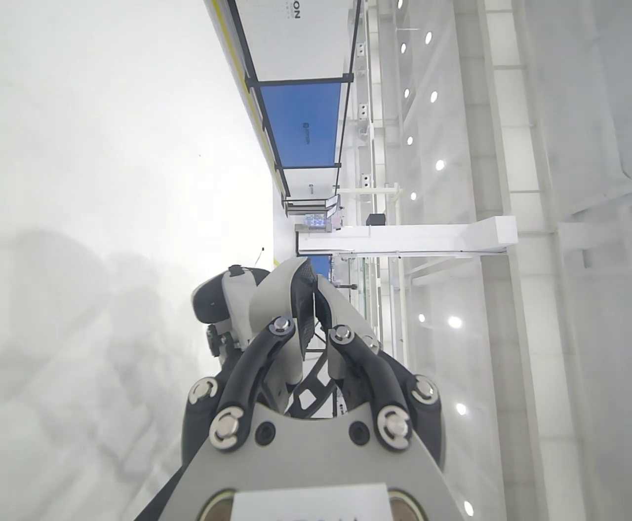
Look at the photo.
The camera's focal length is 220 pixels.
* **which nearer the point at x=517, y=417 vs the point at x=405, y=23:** The point at x=517, y=417
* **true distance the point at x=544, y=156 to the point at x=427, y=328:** 3.3 m
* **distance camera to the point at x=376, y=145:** 4.7 m
